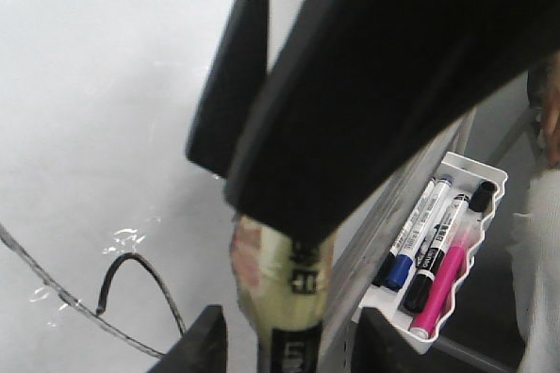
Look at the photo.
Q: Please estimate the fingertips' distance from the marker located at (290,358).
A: 1.9 centimeters
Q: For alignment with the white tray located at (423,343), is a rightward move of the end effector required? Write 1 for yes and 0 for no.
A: 1
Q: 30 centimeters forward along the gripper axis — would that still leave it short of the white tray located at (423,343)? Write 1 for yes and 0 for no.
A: 0
